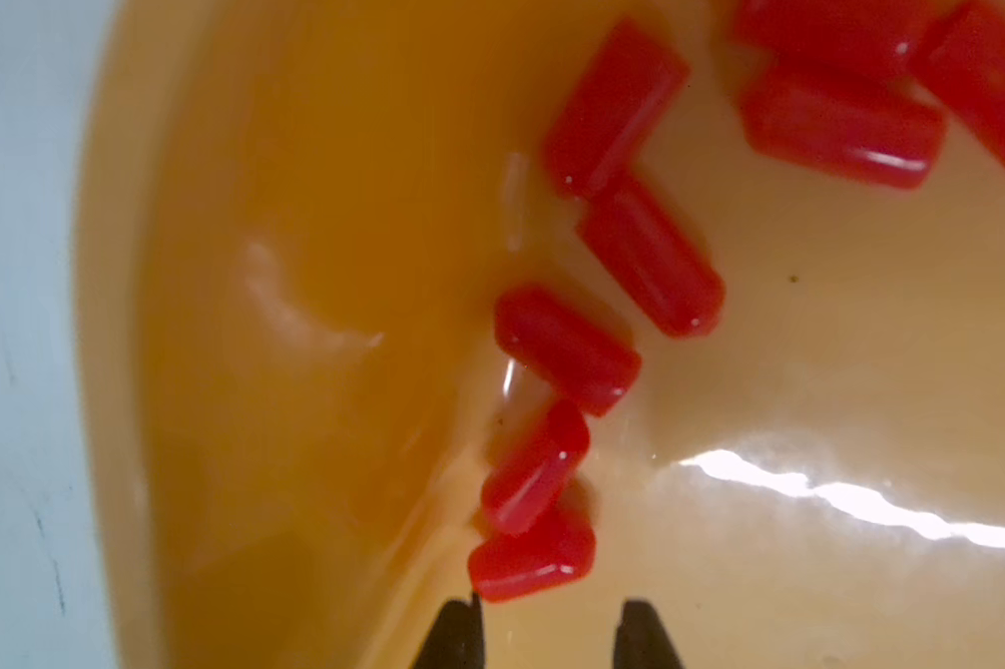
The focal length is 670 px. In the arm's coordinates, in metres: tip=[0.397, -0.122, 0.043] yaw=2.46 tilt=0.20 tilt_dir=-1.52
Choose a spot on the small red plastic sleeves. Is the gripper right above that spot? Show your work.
Small red plastic sleeves: at (529, 560)
Where the gripper would land: (570, 502)
Error right in the image ≈ -0.007 m
Error up in the image ≈ -0.010 m
Image right, in the arm's axes = (cos(yaw), sin(yaw)) = (cos(2.46), sin(2.46)) = (-0.777, 0.630)
Image up, in the arm's axes = (-sin(yaw), cos(yaw)) = (-0.630, -0.777)
Move = error right × image right + error up × image up = -0.007 × (-0.777, 0.630) + (-0.010) × (-0.630, -0.777) = (0.012, 0.003) m
New position = tip + move = (0.397, -0.122) + (0.012, 0.003) = (0.409, -0.119) m
Length of the move = √(0.012² + 0.003²) = 0.012 m
Lined up (within 0.02 m)? 0.012 < 0.02, so yes
